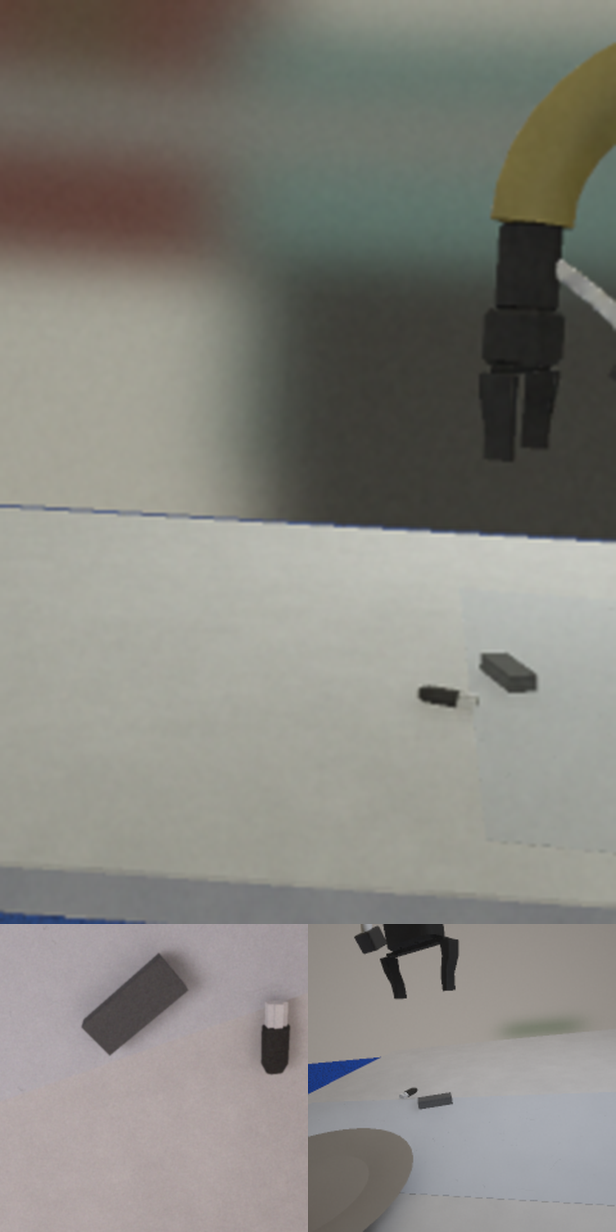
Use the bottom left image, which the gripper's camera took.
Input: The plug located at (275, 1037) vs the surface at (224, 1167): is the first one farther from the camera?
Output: no
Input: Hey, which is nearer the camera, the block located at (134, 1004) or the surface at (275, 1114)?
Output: The closer one is the block located at (134, 1004).
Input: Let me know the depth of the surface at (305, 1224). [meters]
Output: Somewhere near 0.348 m.
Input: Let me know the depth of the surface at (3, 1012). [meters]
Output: Close to 0.256 m.
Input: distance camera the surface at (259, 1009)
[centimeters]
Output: About 26.5 cm from the camera.
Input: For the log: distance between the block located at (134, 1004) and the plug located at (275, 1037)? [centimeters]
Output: I get 8.8 cm.
